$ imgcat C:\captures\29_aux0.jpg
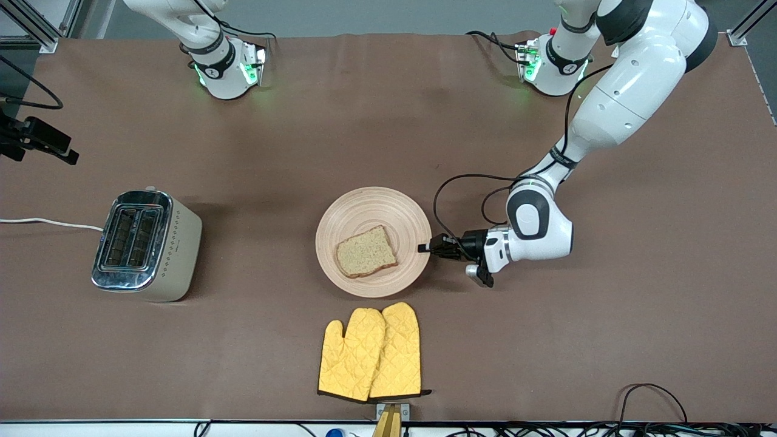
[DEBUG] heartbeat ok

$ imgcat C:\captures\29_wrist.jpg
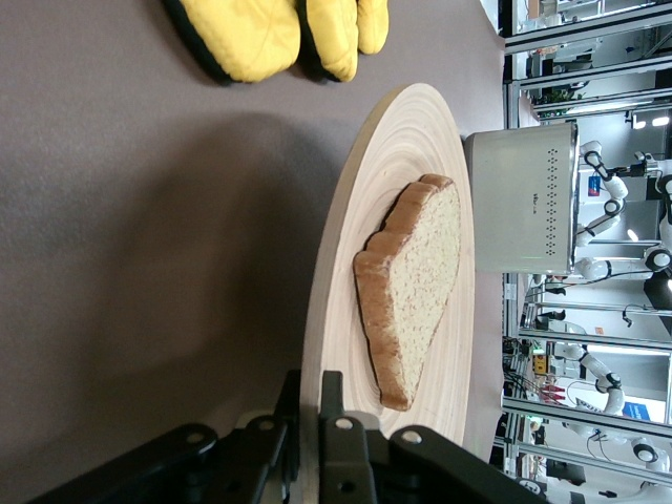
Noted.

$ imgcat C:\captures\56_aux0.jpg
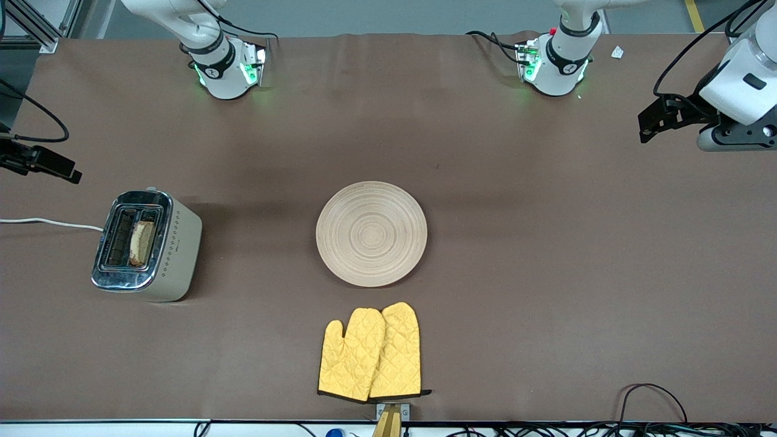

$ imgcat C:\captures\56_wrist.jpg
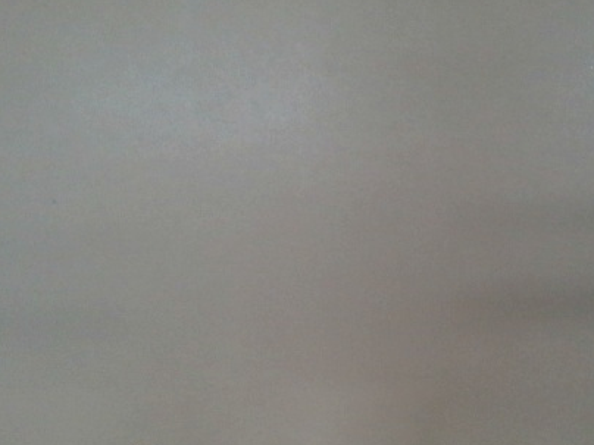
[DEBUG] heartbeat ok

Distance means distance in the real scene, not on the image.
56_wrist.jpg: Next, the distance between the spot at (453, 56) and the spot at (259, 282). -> It comes to 31.8 centimetres.
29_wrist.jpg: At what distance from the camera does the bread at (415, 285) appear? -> I'd say 23.3 centimetres.
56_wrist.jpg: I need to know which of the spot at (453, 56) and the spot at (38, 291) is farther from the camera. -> The spot at (38, 291).
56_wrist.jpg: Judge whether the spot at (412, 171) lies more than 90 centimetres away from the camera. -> No.
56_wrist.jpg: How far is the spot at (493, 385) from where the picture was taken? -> Depth: 61.1 centimetres.
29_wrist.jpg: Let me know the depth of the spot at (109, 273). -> Looks like 14.9 centimetres.
